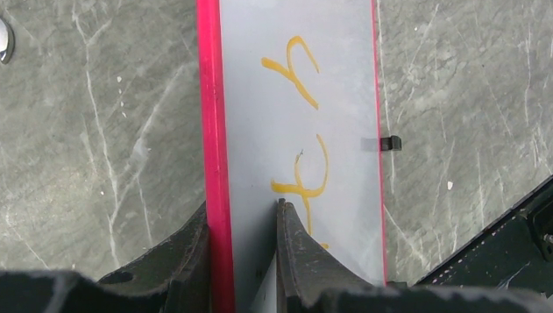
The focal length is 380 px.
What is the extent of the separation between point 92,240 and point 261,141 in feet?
0.76

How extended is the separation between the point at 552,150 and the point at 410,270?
0.892 ft

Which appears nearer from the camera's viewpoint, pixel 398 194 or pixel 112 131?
pixel 112 131

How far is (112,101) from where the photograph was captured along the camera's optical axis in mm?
309

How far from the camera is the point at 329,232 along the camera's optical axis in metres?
0.21

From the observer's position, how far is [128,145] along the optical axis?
12.31 inches

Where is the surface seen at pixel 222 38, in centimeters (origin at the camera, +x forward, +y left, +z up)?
(11.4, 1.6, 3.5)

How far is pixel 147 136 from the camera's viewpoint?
31.9 centimetres

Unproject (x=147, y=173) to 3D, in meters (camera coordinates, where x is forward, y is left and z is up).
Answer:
(0.318, 0.109, -0.014)

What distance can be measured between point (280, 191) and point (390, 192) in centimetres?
28.7

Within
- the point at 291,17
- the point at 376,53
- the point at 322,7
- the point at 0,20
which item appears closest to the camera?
the point at 291,17

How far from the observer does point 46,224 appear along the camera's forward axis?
11.35 inches

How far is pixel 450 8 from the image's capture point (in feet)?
1.47

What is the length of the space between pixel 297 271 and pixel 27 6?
1.047 ft

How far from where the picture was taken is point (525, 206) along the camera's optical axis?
481 millimetres

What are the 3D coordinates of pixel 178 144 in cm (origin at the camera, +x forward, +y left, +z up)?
(32.8, 8.6, 1.1)

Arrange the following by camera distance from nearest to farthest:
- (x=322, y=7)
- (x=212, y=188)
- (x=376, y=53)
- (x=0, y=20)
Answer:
(x=212, y=188), (x=322, y=7), (x=0, y=20), (x=376, y=53)

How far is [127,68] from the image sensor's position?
1.031ft

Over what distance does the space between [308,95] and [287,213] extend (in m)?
0.08

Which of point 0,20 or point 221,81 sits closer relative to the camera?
point 221,81

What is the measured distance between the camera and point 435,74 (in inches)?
17.18

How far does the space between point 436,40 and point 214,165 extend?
1.338ft

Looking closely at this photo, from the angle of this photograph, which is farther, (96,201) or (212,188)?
(96,201)
